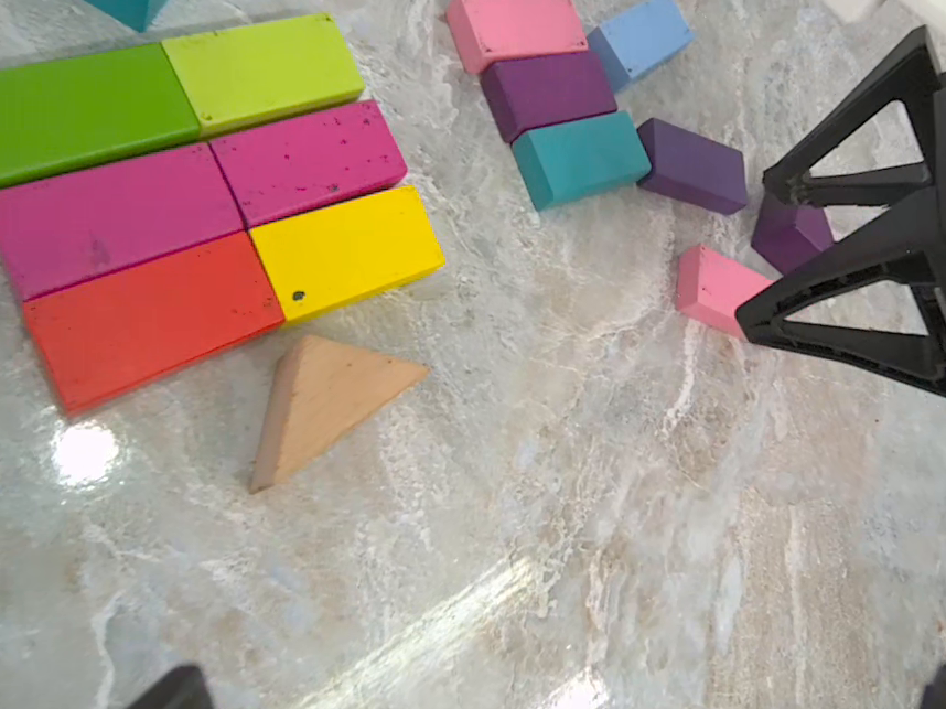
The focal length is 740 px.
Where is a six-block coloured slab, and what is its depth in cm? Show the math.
Pixel: (121, 329)
Opposite edges: (132, 267), (177, 369)
Apparent size = √((177 − 132)² + (369 − 267)²) = 111 px
Actual size ≈ 3.0 cm
Distance from the camera = focal length × actual size ÷ apparent size = 740 × 3.0 ÷ 111 = 20.0 cm
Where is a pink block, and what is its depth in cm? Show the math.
Pixel: (85, 223)
Opposite edges: (95, 167), (127, 266)
Apparent size = √((127 − 95)² + (266 − 167)²) = 104 px
Actual size ≈ 2.8 cm
Distance from the camera = focal length × actual size ÷ apparent size = 740 × 2.8 ÷ 104 = 19.9 cm
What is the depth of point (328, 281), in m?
0.240
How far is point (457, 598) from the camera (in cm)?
24.9
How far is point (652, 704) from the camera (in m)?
0.279
